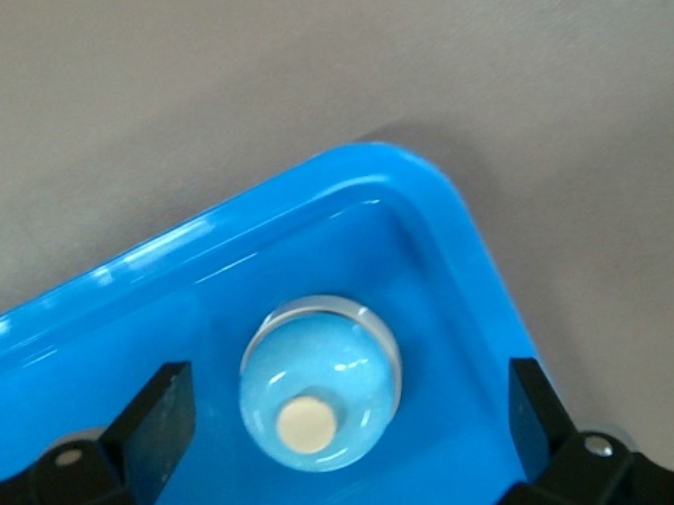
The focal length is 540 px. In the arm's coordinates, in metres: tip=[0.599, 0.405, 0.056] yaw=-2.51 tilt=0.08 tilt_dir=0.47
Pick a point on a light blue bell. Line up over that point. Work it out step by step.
Light blue bell: pixel (321, 384)
Where the gripper would land: (367, 311)
Offset right in the picture ≈ -0.014 m
Offset up in the picture ≈ -0.017 m
Picture right, in the arm's axes = (cos(yaw), sin(yaw)) = (cos(-2.51), sin(-2.51)) = (-0.807, -0.590)
Picture up, in the arm's axes = (-sin(yaw), cos(yaw)) = (0.590, -0.807)
Move = offset right × picture right + offset up × picture up = -0.014 × (-0.807, -0.590) + (-0.017) × (0.590, -0.807) = (0.001, 0.022) m
Goal = tip + move = (0.599, 0.405) + (0.001, 0.022) = (0.600, 0.427) m
Distance to move = √(0.001² + 0.022²) = 0.022 m
Lined up already (within 0.02 m)? 0.022 ≥ 0.02, so no
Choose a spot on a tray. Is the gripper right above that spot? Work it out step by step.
Tray: pixel (149, 283)
Where the gripper would land: (367, 311)
Offset right in the picture ≈ -0.077 m
Offset up in the picture ≈ 0.018 m
Picture right, in the arm's axes = (cos(yaw), sin(yaw)) = (cos(-2.51), sin(-2.51)) = (-0.807, -0.590)
Picture up, in the arm's axes = (-sin(yaw), cos(yaw)) = (0.590, -0.807)
Move = offset right × picture right + offset up × picture up = -0.077 × (-0.807, -0.590) + 0.018 × (0.590, -0.807) = (0.073, 0.031) m
Goal = tip + move = (0.599, 0.405) + (0.073, 0.031) = (0.672, 0.436) m
Distance to move = √(0.073² + 0.031²) = 0.079 m
Lined up (within 0.02 m)? 0.079 ≥ 0.02, so no
